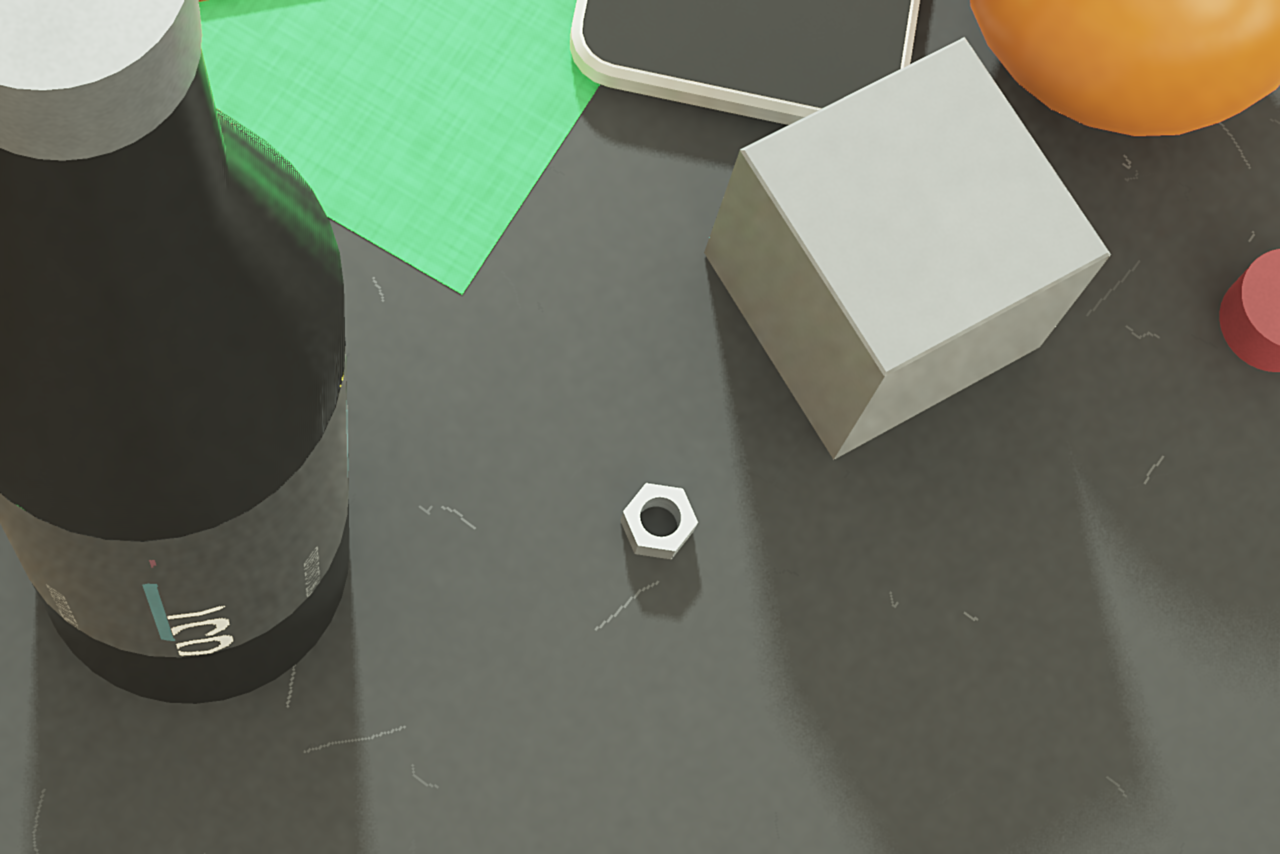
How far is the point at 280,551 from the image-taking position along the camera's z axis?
0.381 metres

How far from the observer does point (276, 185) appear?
318 millimetres

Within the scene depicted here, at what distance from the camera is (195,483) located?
1.071 ft

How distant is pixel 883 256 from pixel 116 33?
223 millimetres

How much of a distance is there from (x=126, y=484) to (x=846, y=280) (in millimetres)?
164

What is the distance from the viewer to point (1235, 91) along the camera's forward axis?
0.474 meters

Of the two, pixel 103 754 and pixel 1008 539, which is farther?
pixel 1008 539

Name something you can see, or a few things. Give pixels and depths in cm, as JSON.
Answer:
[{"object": "block", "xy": [900, 246], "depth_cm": 44.5}]

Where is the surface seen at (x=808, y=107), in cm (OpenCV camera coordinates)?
(3.5, -6.7, 50.0)

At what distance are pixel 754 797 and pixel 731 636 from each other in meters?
0.032

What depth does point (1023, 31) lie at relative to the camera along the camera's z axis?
0.475 meters

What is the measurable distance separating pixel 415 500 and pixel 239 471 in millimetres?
142

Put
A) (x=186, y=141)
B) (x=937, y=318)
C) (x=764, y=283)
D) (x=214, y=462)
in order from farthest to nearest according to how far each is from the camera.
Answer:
(x=764, y=283) → (x=937, y=318) → (x=214, y=462) → (x=186, y=141)

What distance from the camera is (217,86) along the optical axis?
0.496 m

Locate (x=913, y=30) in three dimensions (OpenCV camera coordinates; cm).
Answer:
(5.9, -8.5, 51.0)

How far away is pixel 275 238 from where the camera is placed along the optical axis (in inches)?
12.33

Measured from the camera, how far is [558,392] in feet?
1.584

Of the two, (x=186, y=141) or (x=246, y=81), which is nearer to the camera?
(x=186, y=141)
